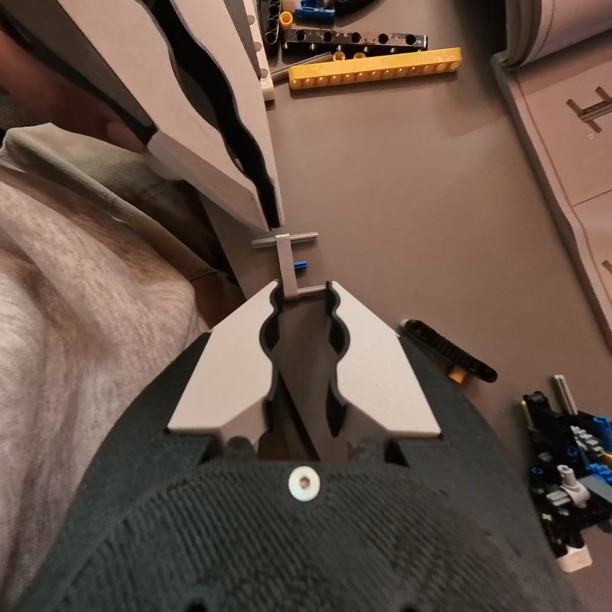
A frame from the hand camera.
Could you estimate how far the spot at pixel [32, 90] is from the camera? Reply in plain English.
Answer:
Somewhere near 93 mm.
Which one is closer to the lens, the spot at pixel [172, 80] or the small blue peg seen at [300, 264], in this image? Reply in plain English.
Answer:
The spot at pixel [172, 80] is nearer.
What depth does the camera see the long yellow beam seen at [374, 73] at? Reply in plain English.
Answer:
It's roughly 153 mm from the lens.
